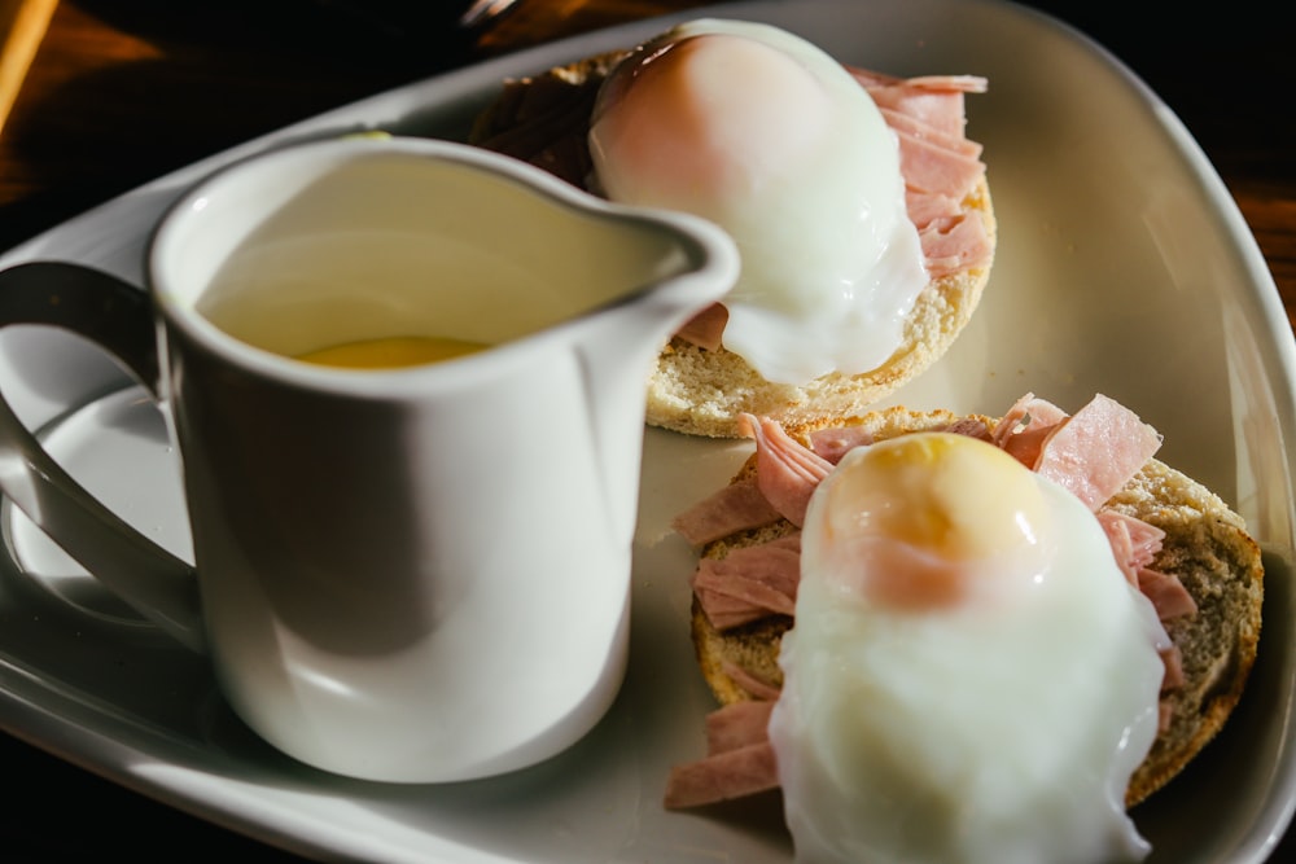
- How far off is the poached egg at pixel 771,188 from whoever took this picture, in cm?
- around 39.6 cm
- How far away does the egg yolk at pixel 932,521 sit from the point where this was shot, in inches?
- around 13.0 in
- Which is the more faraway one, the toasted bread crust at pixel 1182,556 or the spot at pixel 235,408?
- the toasted bread crust at pixel 1182,556
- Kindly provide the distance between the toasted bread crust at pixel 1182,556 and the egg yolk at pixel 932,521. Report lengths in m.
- around 0.061 m
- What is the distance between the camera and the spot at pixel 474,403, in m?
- around 0.281 m
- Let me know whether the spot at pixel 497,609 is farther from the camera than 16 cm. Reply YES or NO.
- YES
